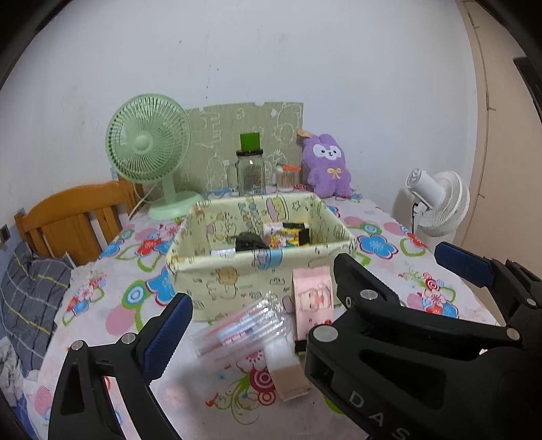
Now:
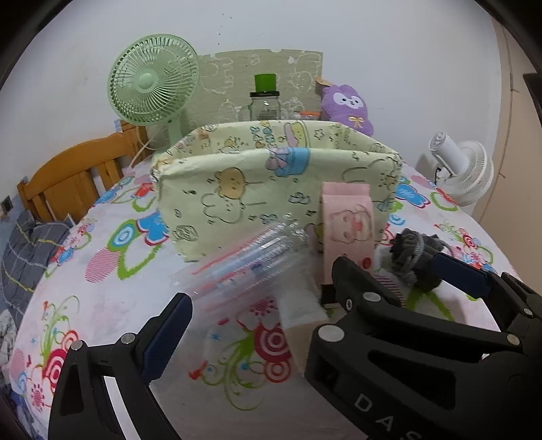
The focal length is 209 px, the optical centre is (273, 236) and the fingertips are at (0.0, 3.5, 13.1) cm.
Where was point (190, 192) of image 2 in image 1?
[198, 280]
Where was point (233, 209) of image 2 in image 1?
[229, 290]
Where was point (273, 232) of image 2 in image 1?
[259, 306]
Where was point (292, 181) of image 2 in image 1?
[271, 271]
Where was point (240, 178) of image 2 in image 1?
[233, 272]
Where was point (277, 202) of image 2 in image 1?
[261, 284]
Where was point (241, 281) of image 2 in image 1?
[238, 341]
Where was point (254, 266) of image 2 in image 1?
[247, 330]
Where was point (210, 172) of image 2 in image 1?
[212, 269]
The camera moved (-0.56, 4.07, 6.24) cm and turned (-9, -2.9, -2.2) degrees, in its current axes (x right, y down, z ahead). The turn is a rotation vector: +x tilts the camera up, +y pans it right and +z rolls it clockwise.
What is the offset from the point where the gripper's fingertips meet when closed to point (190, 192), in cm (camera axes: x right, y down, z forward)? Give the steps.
Match in image 1: (198, 280)
Lens distortion: too large to triangulate
Depth by eye ≈ 13.6 cm
Right of the camera ≈ -5.8 cm
Down from the camera ≈ -3.1 cm
From the fingertips = (right, down, depth) - fingertips = (-5.8, -3.1, 13.6) - (0.0, 3.5, 13.1) = (-5.8, -6.6, 0.5) cm
Would the fingertips close on that exact spot? no
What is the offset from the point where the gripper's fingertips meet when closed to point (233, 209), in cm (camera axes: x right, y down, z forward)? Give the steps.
Match in image 1: (229, 290)
Lens distortion: too large to triangulate
Depth by eye ≈ 15.0 cm
Right of the camera = (x - centre x) * depth / focal length = (233 - 273) * 15.0 / 209 = -2.9 cm
Down from the camera = (y - centre y) * depth / focal length = (209 - 236) * 15.0 / 209 = -1.9 cm
From the fingertips = (right, down, depth) - fingertips = (-2.9, -1.9, 15.0) - (0.0, 3.5, 13.1) = (-2.9, -5.4, 1.9) cm
Would the fingertips close on that exact spot? no
